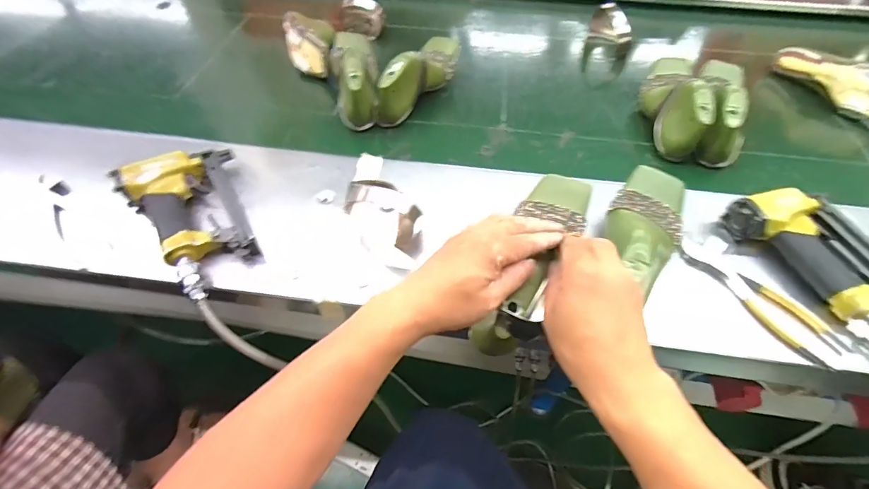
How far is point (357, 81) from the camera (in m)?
0.696
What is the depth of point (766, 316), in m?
0.454
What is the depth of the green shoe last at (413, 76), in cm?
73.5
